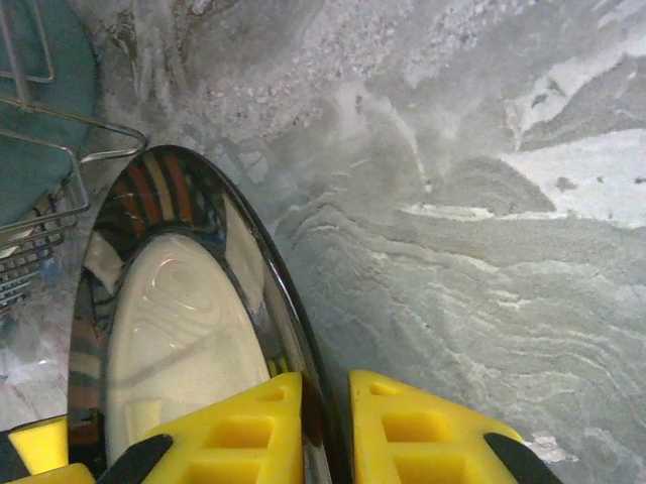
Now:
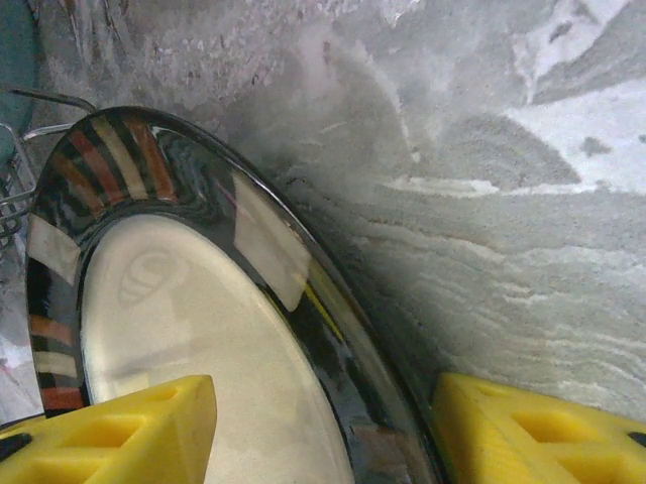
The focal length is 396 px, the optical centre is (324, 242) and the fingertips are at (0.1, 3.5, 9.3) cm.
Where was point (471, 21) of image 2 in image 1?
[474, 88]
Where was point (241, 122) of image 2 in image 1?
[281, 155]
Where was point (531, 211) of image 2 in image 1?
[518, 232]
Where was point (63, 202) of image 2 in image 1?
[116, 222]
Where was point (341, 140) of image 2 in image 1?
[367, 173]
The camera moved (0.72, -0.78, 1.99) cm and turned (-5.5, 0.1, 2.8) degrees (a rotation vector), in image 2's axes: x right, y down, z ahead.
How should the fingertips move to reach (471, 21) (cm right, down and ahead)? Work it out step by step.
Same point in image 1: (474, 88)
Lens distortion: small
With the camera's turn undone = (474, 88) rotated by (5.5, -0.1, -2.8) degrees = (471, 35)
Parallax in y = 35 - 21 = 14 px
Pixels from centre = 35 - 242 = -207 px
Depth = (focal length · move down - pixels from centre · move ahead) / parallax = (396 · (-0.78) - (-207) · 1.99) / 14 = (-308.88 - (-411.93)) / 14 = 103.05 / 14 = 7.4 cm
Right of the camera = (x - centre x) · depth / focal length = (471 - 324) · 7.4 / 396 = 2.7 cm
Down from the camera = (y - centre y) · depth / focal length = (21 - 242) · 7.4 / 396 = -4.1 cm
From the fingertips = (right, down, depth) - fingertips = (2.7, -4.1, 7.4) - (0.1, 3.5, 9.3) = (2.6, -7.6, -1.9) cm
If I closed now, would that point be between the fingertips? no
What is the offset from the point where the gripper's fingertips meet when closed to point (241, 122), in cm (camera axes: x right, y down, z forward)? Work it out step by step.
Same point in image 1: (281, 155)
Lens distortion: small
With the camera's turn undone = (281, 155) rotated by (5.5, -0.1, -2.8) degrees = (274, 116)
Parallax in x = 274 - 241 = 33 px
Pixels from centre = 274 - 324 = -50 px
Depth = (focal length · move right - pixels from centre · move ahead) / parallax = (396 · 0.72 - (-50) · 1.99) / 33 = (285.12 - (-99.5)) / 33 = 384.62 / 33 = 11.7 cm
Right of the camera = (x - centre x) · depth / focal length = (241 - 324) · 11.7 / 396 = -2.5 cm
Down from the camera = (y - centre y) · depth / focal length = (122 - 242) · 11.7 / 396 = -3.5 cm
From the fingertips = (right, down, depth) - fingertips = (-2.5, -3.5, 11.7) - (0.1, 3.5, 9.3) = (-2.6, -7.0, 2.4) cm
If I closed now, would that point be between the fingertips? no
